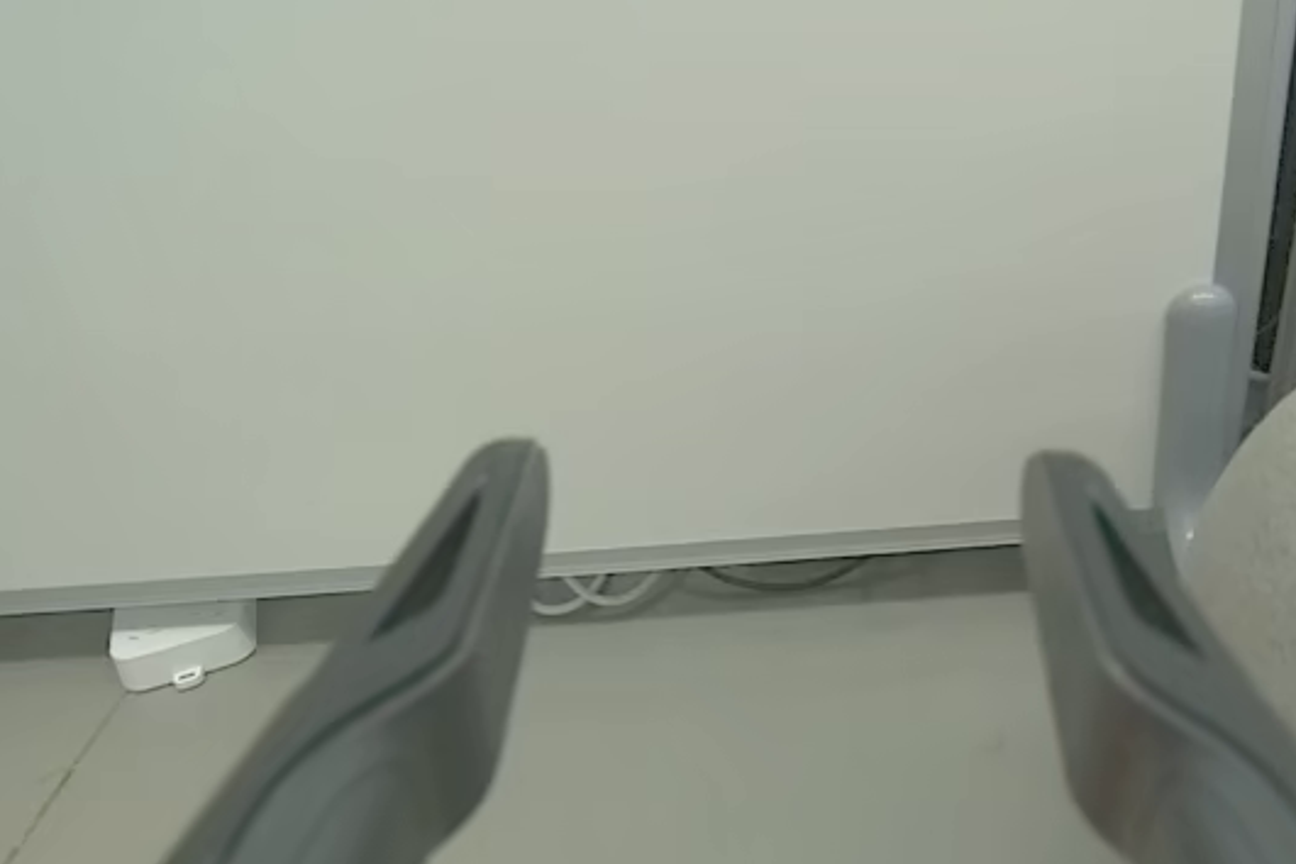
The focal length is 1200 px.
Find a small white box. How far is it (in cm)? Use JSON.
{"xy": [169, 640], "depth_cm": 82.6}
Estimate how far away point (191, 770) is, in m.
0.76
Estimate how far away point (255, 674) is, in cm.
83.2
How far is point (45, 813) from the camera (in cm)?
73.9
